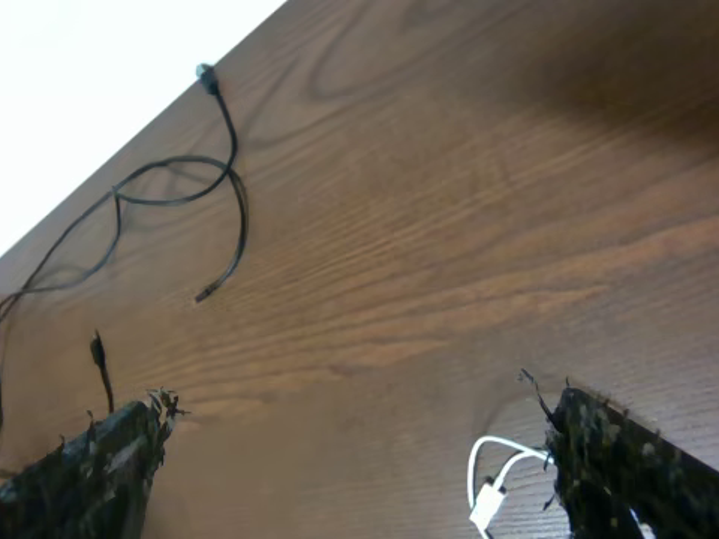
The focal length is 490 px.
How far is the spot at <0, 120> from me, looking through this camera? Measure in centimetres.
roughly 49.8 cm
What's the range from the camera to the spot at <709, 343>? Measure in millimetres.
roughly 263 mm
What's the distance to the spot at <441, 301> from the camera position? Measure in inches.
roughly 13.6 in
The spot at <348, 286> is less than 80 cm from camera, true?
yep
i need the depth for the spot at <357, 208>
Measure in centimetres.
roughly 39.2 cm
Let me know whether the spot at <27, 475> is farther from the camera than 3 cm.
yep
